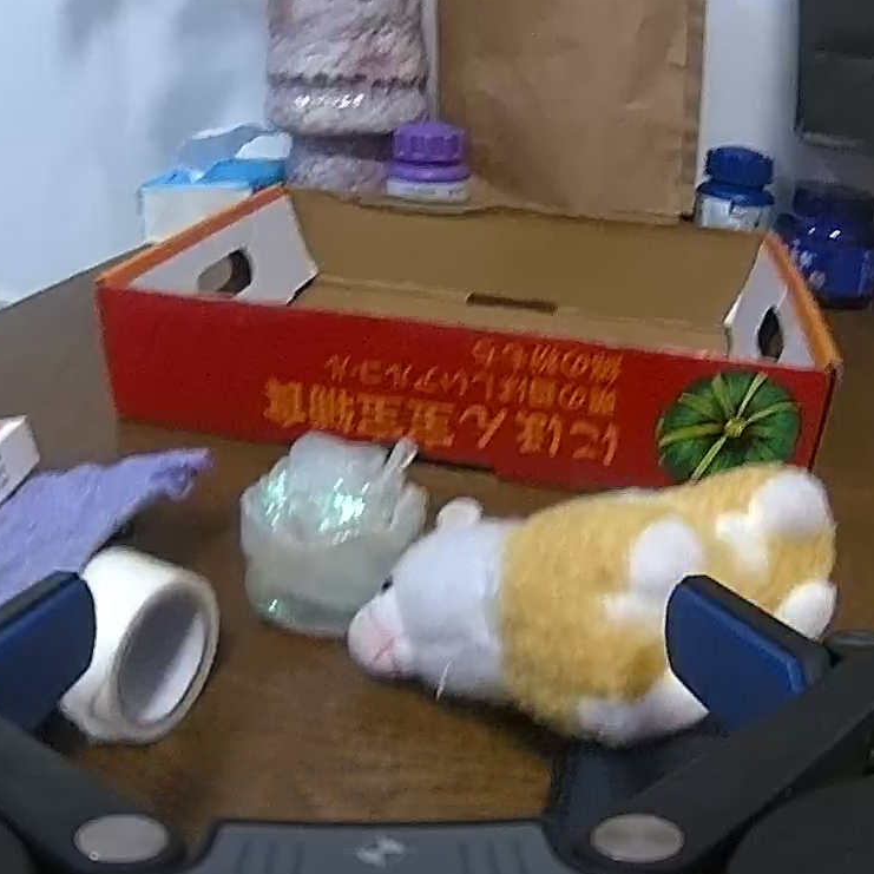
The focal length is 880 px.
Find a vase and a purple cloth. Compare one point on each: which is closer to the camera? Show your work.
Vase: pixel (345, 11), depth ~ 61.1 cm
Purple cloth: pixel (50, 526), depth ~ 27.6 cm
Compare the depths: 27.6 < 61.1
Answer: purple cloth
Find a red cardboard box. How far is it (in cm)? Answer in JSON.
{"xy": [534, 346], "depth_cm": 33.7}
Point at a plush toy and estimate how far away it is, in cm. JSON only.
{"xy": [541, 612], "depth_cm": 19.1}
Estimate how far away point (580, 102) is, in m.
0.608
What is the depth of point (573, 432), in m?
0.348
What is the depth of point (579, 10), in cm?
58.8
